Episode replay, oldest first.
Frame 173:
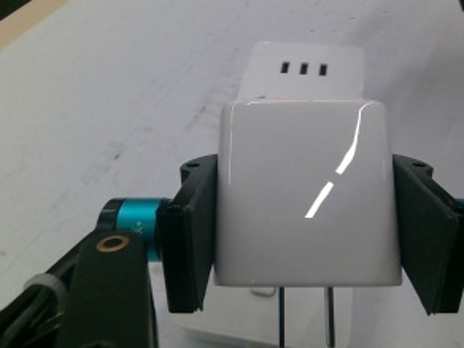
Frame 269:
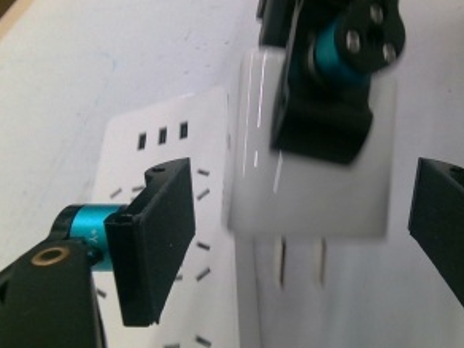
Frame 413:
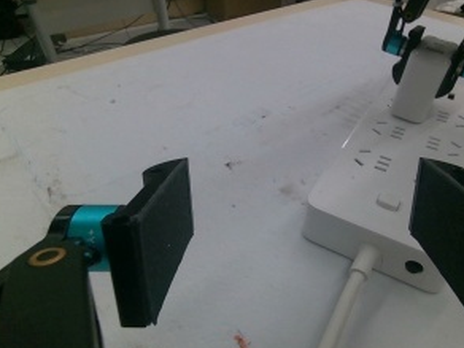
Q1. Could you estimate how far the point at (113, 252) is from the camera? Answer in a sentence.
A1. The depth at the point at (113, 252) is 7.6 cm.

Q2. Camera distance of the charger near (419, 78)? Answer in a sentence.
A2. The distance between the camera and the charger near (419, 78) comes out to 23.4 cm.

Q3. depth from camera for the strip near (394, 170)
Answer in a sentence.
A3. The camera sees the strip near (394, 170) at a depth of 21.1 cm.

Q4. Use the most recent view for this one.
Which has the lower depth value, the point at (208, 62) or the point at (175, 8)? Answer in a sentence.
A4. Depth-wise, of the point at (208, 62) and the point at (175, 8), the nearer is the point at (208, 62).

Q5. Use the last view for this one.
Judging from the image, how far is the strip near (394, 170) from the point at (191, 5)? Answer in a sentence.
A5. The strip near (394, 170) and the point at (191, 5) sit about 282.6 cm from each other.

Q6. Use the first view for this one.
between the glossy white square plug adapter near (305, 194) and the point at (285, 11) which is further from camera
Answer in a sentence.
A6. Comparing the point at (285, 11) and the glossy white square plug adapter near (305, 194), the more distant object is the point at (285, 11).

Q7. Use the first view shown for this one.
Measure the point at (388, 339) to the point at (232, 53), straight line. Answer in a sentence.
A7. The distance separating the point at (388, 339) and the point at (232, 53) is roughly 26.1 cm.

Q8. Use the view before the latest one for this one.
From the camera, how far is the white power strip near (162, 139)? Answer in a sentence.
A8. The white power strip near (162, 139) sits 21.6 cm from the camera.

